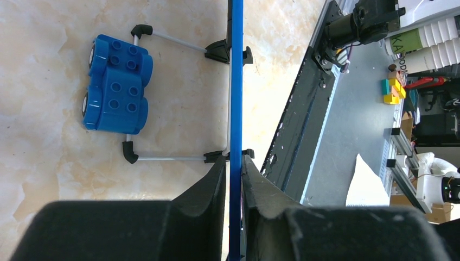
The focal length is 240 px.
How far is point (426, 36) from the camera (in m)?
0.757
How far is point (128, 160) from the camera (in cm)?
25.2
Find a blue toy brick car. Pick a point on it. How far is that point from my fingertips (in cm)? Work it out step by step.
Where the fingertips would meet: at (233, 161), depth ≈ 14.9 cm
Blue toy brick car: at (115, 105), depth ≈ 21.9 cm
Ahead = object depth - fingertip depth = 21.9 - 14.9 = 7.0 cm
Right of the fingertips ≈ -11.1 cm
Down from the fingertips ≈ -4.2 cm
Distance = sqrt(ahead^2 + right^2 + down^2) = sqrt(7.0^2 + (-11.1)^2 + (-4.2)^2) = 13.8 cm
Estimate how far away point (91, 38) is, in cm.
23.9
